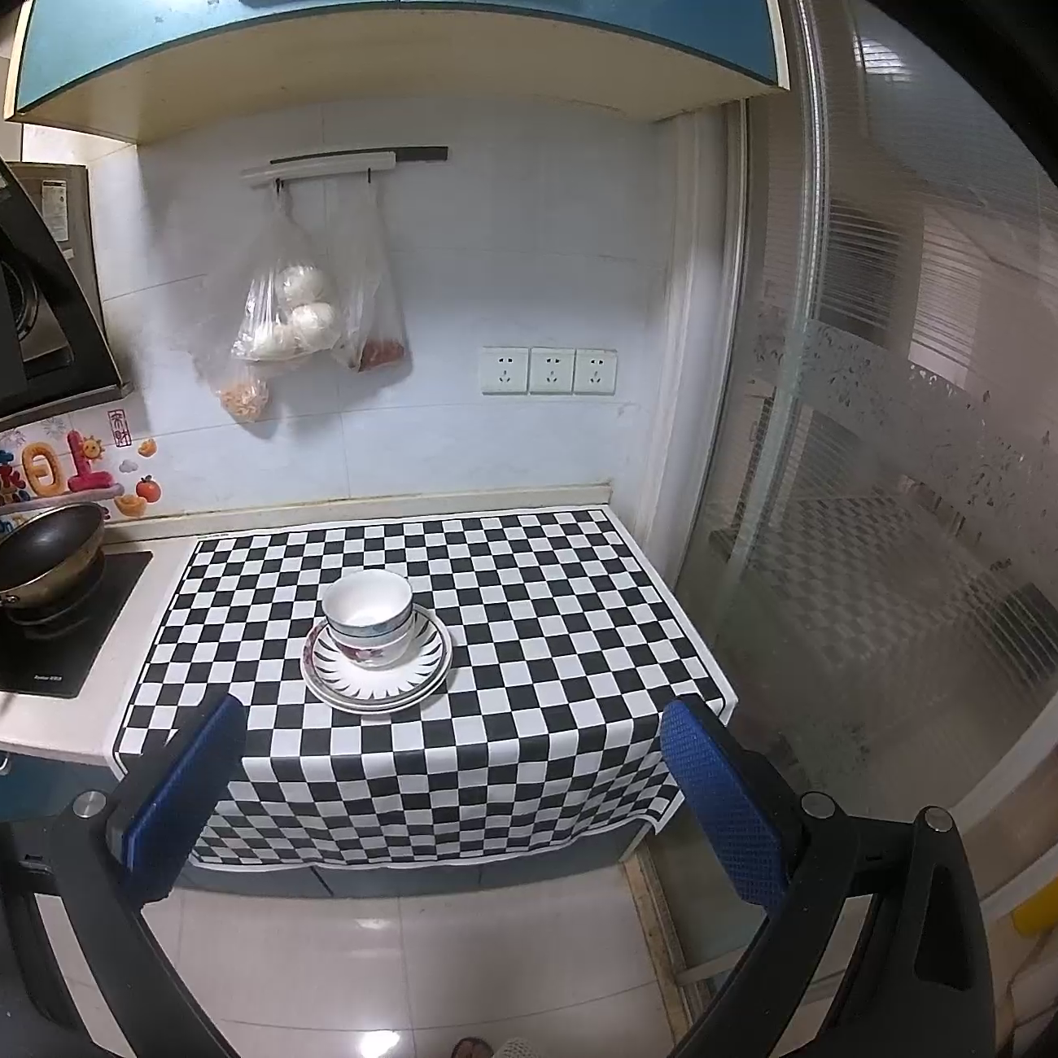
To pick up the wide bowl near <371, 604>, how wide is it across? Roughly is fine.
Answer: roughly 117 mm
Work out how far the pan near <37, 563> is from the camera's viewpoint. Roughly is fine.
Answer: roughly 813 mm
